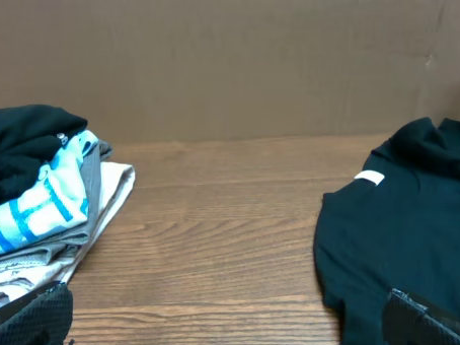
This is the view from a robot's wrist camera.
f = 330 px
<question>Which way is the black fabric near (x=439, y=233), left or right of the gripper jaws? Answer in a sentence.</question>
<answer>In the photo, the black fabric near (x=439, y=233) is found to the right of the gripper.</answer>
<question>Give the along-axis distance from the fingertip plane to the black fabric near (x=439, y=233). Answer in a sentence.</question>
<answer>Only counting the approach direction, the black fabric near (x=439, y=233) is forward of the fingertip plane by 23.2 cm.</answer>
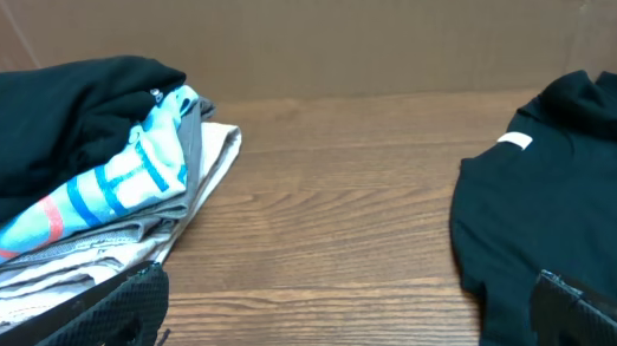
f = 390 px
<question>Which way is the white label, left or right of the gripper jaws? Answer in a sentence.</question>
<answer>In the photo, the white label is found to the right of the gripper.</answer>
<question>Give the along-axis distance from the fingertip plane to the white label. Answer in a sentence.</question>
<answer>Only counting the approach direction, the white label is forward of the fingertip plane by 35.3 cm.</answer>
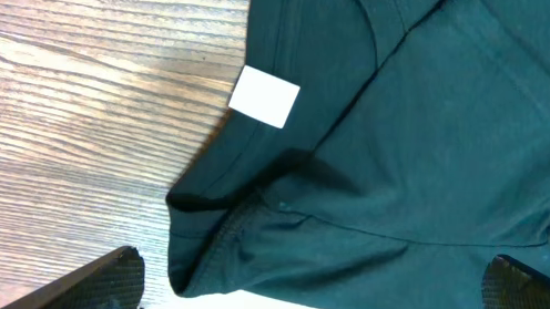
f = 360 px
<question>Which way is the black fabric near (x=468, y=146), left or right of the gripper jaws? Answer in a sentence.</question>
<answer>In the photo, the black fabric is found to the right of the gripper.</answer>
<question>Give the along-axis distance from the fingertip plane to the black fabric. Answer in a sentence.</question>
<answer>Only counting the approach direction, the black fabric is forward of the fingertip plane by 14.1 cm.</answer>
